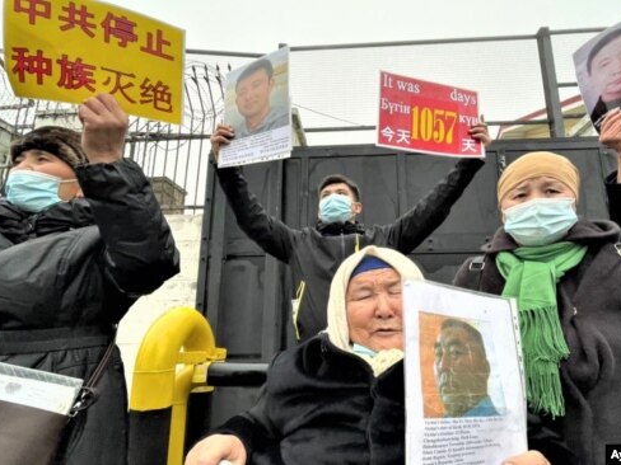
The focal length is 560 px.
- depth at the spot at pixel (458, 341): 4 ft
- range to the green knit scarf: 5 ft
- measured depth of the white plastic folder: 4 ft
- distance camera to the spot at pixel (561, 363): 4 ft
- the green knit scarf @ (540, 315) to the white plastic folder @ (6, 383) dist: 4 ft
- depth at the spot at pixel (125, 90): 6 ft
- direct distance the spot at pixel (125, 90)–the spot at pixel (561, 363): 5 ft
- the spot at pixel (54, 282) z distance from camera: 5 ft
